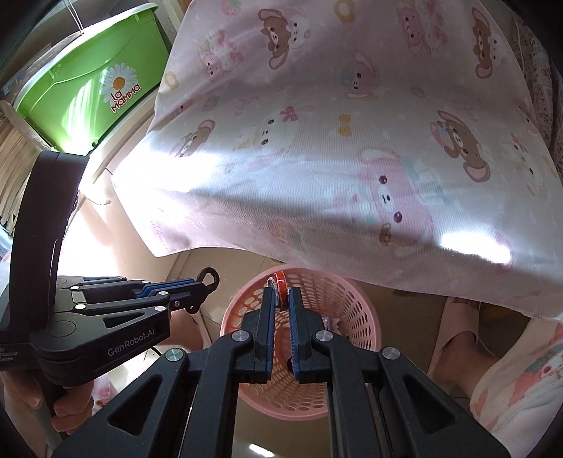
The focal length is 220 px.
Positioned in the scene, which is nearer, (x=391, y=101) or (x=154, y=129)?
(x=391, y=101)

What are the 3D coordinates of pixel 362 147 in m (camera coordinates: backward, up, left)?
(-0.142, 0.067, -0.060)

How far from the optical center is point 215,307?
570mm

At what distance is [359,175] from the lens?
0.130 meters

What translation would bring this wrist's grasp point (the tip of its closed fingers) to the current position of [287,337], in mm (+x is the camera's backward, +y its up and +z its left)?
(-354, -203, -14)

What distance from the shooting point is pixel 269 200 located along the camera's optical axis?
13.8 centimetres

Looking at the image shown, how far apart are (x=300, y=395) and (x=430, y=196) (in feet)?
1.216

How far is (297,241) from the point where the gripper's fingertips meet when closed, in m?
0.039

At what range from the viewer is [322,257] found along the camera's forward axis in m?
0.149

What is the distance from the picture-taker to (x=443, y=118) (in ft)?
0.464

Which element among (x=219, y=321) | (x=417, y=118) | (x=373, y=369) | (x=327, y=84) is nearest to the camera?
(x=373, y=369)

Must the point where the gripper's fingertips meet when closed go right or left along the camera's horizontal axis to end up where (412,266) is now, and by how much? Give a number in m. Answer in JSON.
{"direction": "right", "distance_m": 0.079}

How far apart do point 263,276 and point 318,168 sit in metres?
0.234

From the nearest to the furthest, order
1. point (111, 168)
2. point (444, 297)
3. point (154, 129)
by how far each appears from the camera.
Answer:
point (154, 129), point (111, 168), point (444, 297)

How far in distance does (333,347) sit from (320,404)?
0.928 ft

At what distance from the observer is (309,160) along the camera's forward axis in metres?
0.147

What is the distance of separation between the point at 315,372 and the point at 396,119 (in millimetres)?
197

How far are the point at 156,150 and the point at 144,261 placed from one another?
0.390m

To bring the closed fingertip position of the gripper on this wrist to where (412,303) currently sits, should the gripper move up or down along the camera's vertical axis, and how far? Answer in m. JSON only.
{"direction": "down", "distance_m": 0.121}

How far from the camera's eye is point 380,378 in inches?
2.22

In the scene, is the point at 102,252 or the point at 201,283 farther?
the point at 102,252

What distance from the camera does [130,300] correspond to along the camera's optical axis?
10.6 cm

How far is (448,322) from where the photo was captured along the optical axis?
1.194 ft

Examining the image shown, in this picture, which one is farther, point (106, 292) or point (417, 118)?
point (417, 118)

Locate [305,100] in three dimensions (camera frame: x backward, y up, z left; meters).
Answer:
(-0.194, 0.144, -0.026)

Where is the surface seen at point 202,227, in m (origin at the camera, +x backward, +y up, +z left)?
(-0.213, 0.010, 0.081)

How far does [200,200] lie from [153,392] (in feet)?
0.473
